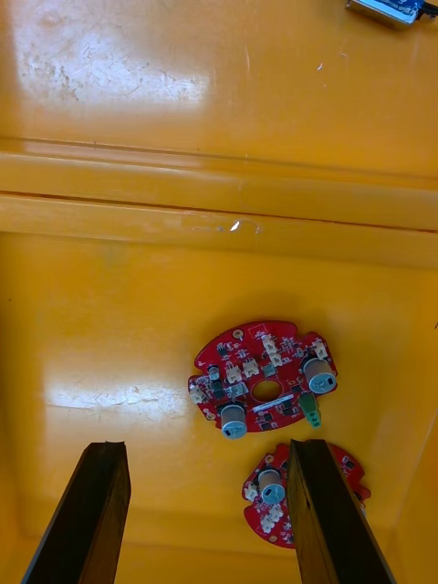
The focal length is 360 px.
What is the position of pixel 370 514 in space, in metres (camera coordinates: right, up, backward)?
(0.124, -0.180, -0.276)

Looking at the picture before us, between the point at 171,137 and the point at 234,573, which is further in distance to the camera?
the point at 234,573

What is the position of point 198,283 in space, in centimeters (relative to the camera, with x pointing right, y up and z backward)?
(-0.7, 0.0, -21.7)

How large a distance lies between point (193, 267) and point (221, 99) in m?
0.09

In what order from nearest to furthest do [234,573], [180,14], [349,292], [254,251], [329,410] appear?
[254,251]
[180,14]
[349,292]
[329,410]
[234,573]

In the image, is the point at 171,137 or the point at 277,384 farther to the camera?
the point at 277,384

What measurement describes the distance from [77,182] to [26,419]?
19.7 cm

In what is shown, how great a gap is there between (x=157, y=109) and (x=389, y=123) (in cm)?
12.1

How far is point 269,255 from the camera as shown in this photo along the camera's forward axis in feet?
0.69

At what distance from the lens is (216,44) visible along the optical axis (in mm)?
176

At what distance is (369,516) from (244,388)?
0.533 ft

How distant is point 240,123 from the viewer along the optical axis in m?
0.19

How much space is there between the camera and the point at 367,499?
0.887 feet

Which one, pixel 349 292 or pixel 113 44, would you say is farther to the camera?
pixel 349 292

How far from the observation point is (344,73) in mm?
179

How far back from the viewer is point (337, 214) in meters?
0.14

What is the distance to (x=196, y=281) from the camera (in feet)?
0.71

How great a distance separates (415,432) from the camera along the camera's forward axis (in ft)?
0.81

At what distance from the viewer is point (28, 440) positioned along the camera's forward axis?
0.858ft

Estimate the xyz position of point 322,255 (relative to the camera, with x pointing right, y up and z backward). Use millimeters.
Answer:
(45, 11, -144)

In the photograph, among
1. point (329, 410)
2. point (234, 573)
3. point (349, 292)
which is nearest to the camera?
point (349, 292)

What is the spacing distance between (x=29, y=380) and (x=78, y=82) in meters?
0.19

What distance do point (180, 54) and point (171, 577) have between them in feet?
1.20
